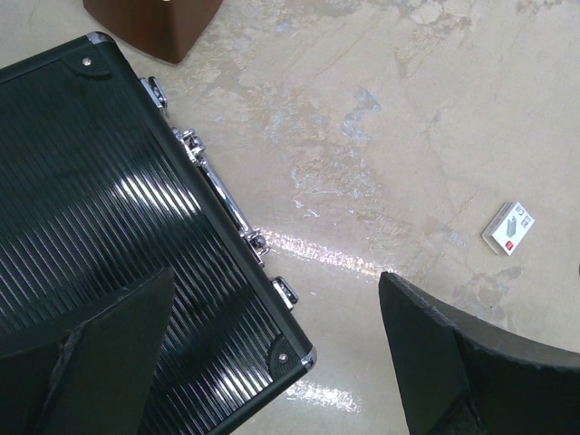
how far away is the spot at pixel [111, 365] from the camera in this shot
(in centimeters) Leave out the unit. 9.6
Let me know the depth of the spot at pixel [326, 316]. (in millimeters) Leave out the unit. 328
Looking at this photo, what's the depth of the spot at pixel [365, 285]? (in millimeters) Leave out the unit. 341
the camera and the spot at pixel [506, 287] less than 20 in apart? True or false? True
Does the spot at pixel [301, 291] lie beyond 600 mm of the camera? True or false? False
